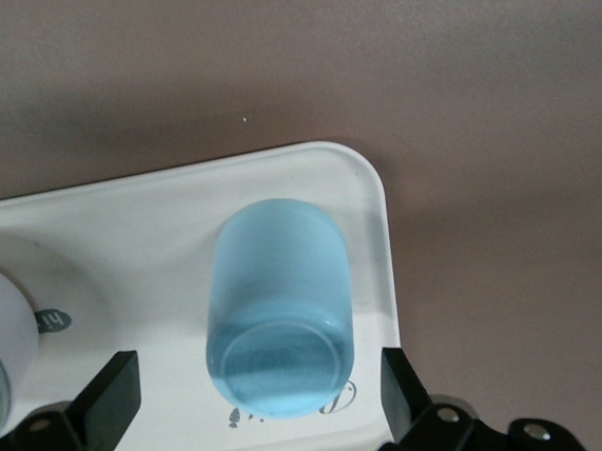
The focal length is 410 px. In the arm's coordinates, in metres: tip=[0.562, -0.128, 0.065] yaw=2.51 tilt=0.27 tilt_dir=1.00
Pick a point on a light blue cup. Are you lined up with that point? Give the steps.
Light blue cup: pixel (283, 308)
Spot straight below the gripper: (262, 357)
Offset right in the picture ≈ 0.009 m
Offset up in the picture ≈ 0.028 m
Picture right, in the arm's axes = (cos(yaw), sin(yaw)) = (cos(2.51), sin(2.51)) = (-0.807, 0.590)
Picture up, in the arm's axes = (-sin(yaw), cos(yaw)) = (-0.590, -0.807)
Move = offset right · picture right + offset up · picture up = 0.009 · (-0.807, 0.590) + 0.028 · (-0.590, -0.807) = (-0.024, -0.017) m
New position = tip + move = (0.562, -0.128) + (-0.024, -0.017) = (0.538, -0.145) m
Length of the move = √((-0.024)² + (-0.017)²) = 0.029 m
Lined up (within 0.02 m)? 0.029 ≥ 0.02, so no
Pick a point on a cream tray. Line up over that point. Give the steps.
Cream tray: pixel (157, 229)
Spot straight below the gripper: (262, 357)
Offset right in the picture ≈ -0.059 m
Offset up in the picture ≈ 0.025 m
Picture right, in the arm's axes = (cos(yaw), sin(yaw)) = (cos(2.51), sin(2.51)) = (-0.807, 0.590)
Picture up, in the arm's axes = (-sin(yaw), cos(yaw)) = (-0.590, -0.807)
Move = offset right · picture right + offset up · picture up = -0.059 · (-0.807, 0.590) + 0.025 · (-0.590, -0.807) = (0.033, -0.055) m
New position = tip + move = (0.562, -0.128) + (0.033, -0.055) = (0.595, -0.183) m
Length of the move = √(0.033² + (-0.055)²) = 0.064 m
Lined up to begin with (within 0.02 m)? 0.064 ≥ 0.02, so no
